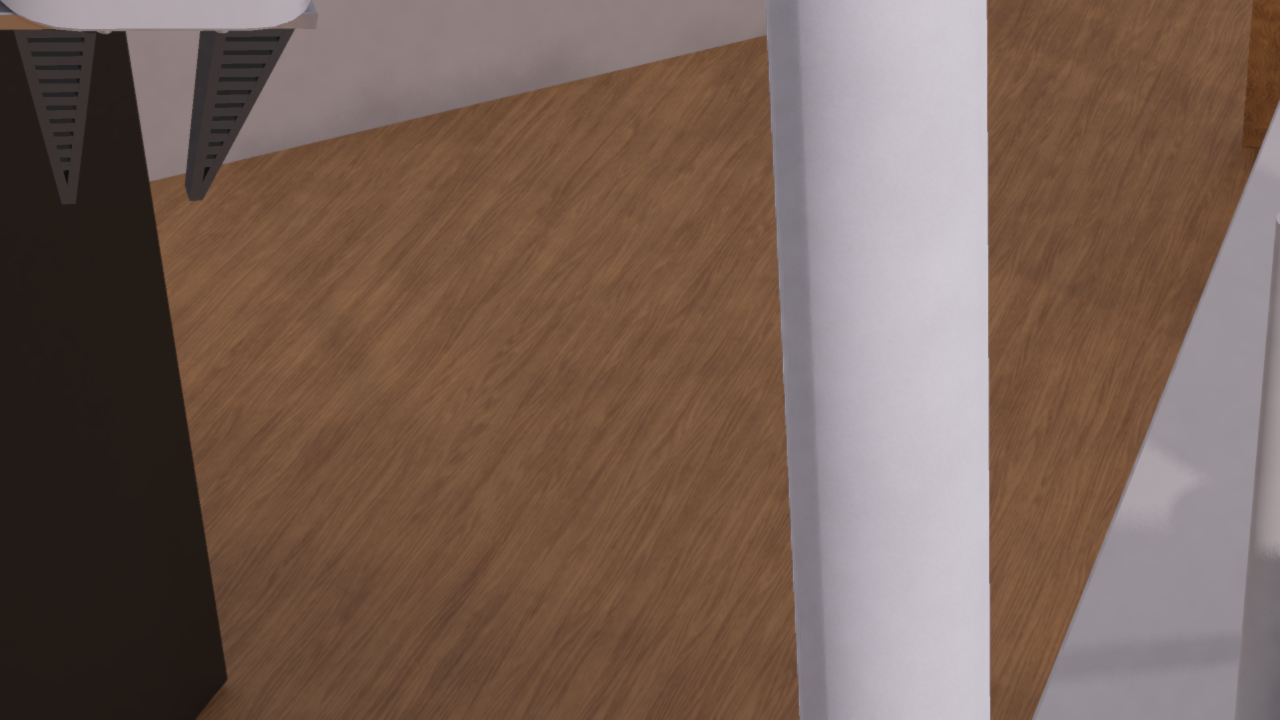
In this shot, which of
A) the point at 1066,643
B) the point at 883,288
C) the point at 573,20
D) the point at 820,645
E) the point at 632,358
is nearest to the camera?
the point at 883,288

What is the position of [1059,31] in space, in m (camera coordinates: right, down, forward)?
(0.611, -0.478, 3.951)

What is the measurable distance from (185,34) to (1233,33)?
149.4 cm

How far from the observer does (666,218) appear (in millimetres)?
3514

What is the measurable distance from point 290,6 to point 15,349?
1530mm

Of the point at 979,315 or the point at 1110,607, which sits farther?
the point at 1110,607

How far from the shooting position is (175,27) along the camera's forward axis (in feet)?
2.552

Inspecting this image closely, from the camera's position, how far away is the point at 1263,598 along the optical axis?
3.593 ft

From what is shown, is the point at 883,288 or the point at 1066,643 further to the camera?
the point at 1066,643

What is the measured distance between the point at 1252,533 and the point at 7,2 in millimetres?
557

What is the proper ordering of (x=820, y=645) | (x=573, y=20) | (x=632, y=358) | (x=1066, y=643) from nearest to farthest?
(x=820, y=645)
(x=1066, y=643)
(x=632, y=358)
(x=573, y=20)

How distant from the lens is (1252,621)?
110.4cm

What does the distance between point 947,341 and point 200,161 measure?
0.308 metres

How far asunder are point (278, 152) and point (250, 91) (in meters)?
2.943

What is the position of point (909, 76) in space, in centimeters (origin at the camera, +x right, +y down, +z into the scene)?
(5.7, -6.0, 57.6)

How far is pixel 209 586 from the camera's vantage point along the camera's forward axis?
2.646m

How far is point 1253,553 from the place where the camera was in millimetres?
1090

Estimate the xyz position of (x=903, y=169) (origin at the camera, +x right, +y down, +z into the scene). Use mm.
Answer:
(57, -41, 586)

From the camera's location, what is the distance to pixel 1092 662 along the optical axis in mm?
1226

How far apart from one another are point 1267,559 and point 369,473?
202.2 centimetres

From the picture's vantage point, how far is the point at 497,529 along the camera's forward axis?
2924 mm

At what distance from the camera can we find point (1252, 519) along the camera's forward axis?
108.5 centimetres

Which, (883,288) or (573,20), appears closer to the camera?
(883,288)
